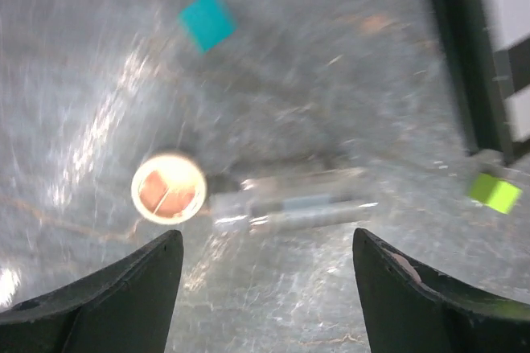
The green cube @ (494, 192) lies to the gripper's right.
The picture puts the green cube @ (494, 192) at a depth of 293 mm.
